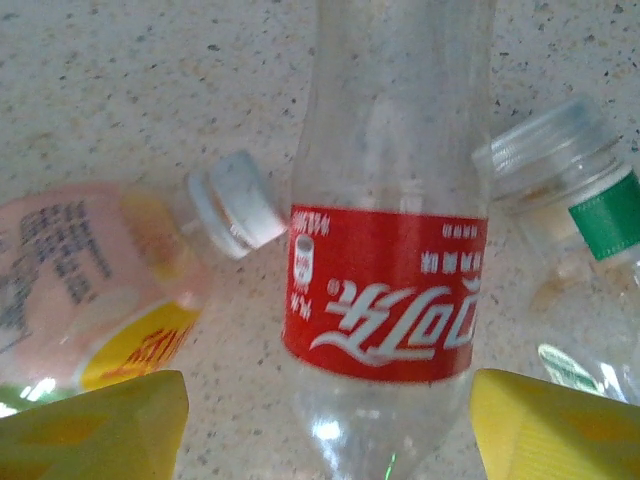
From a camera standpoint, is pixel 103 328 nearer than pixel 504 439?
No

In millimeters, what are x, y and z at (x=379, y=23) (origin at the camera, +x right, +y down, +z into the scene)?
(23, -86, 151)

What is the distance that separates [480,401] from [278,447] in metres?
0.113

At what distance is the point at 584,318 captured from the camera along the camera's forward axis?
6.42 inches

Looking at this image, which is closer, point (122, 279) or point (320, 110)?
point (122, 279)

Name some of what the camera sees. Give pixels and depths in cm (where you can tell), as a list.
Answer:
- green-labelled bottle (570,221)
- pink-labelled bottle (90,290): 10.0 cm
- red-labelled bottle (386,290): 10.0 cm

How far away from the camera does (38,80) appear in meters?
0.155

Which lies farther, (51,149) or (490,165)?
(51,149)

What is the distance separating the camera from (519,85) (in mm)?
153

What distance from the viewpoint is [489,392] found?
3.30 inches

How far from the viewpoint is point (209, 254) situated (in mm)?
117

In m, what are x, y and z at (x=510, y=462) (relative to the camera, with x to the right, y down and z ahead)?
(0.037, 0.043, 0.076)

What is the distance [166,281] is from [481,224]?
90mm

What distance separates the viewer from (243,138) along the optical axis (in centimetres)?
15.7

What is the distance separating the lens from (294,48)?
153 millimetres

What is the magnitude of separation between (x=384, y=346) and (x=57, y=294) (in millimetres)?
85

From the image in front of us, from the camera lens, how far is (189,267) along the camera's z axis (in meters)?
0.115

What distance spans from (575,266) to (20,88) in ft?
0.776
